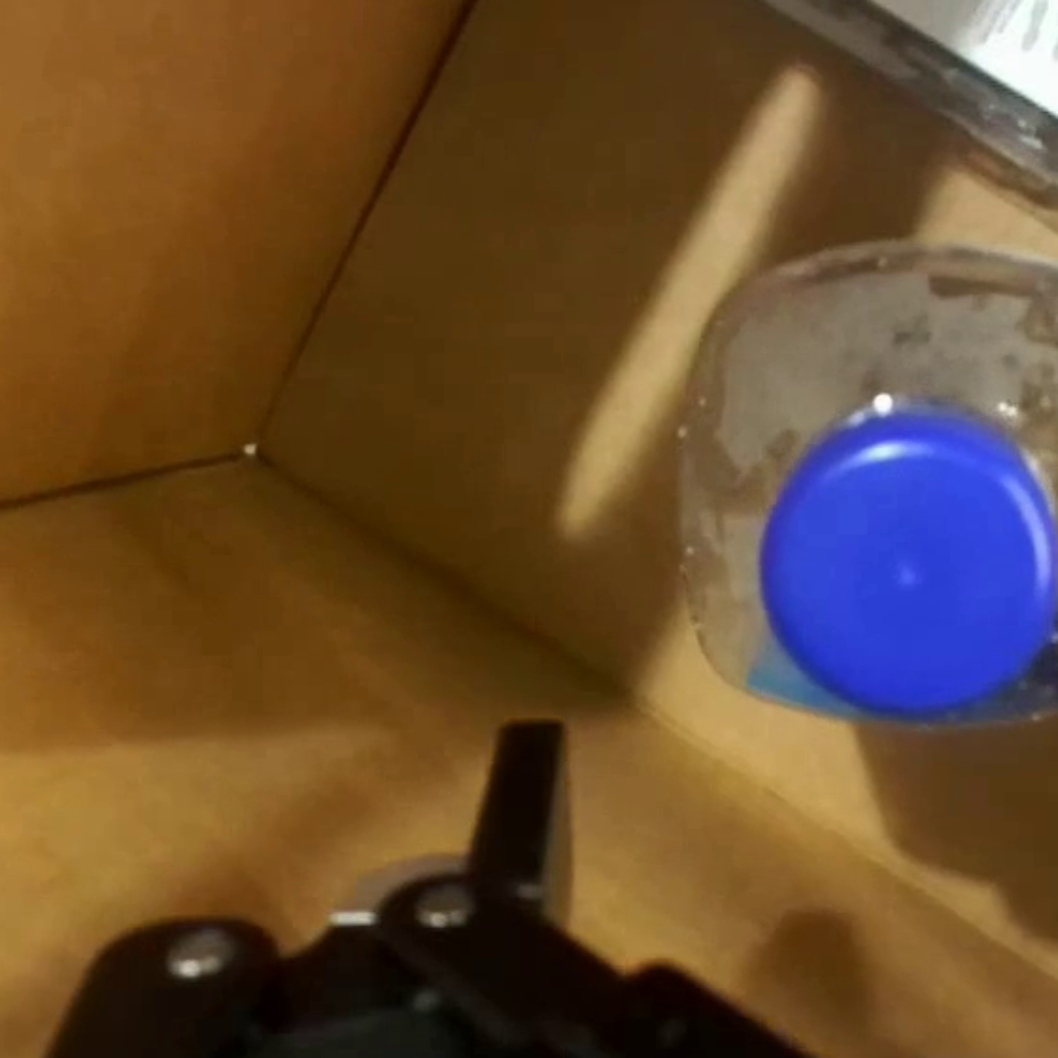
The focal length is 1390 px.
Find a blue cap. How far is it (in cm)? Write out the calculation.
Position in the image: (907, 533)
Edges: (911, 407), (911, 715)
Size in pixels = 715 - 407 = 308 px
True size ≈ 3.1 cm
Depth = focal length × true size / size in pixels = 1390 × 3.1 / 308 = 14.0 cm
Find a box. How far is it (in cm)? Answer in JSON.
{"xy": [93, 312], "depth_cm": 23.6}
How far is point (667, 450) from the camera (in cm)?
30.8
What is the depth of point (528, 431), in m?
0.312
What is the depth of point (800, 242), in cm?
29.2
